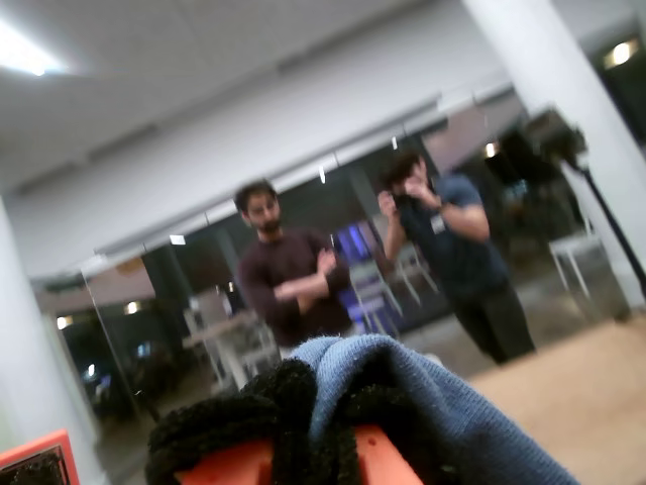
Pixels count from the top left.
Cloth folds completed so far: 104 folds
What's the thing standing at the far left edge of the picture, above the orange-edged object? It's a white pillar or wall section.
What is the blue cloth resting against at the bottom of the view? It's held in the gripper, next to the fuzzy black material on its jaws.
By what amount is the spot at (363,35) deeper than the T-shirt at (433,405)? 3.04 m.
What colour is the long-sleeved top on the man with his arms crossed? It's a dark maroon.
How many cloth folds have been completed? 104 folds
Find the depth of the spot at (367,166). Around 3.32 m.
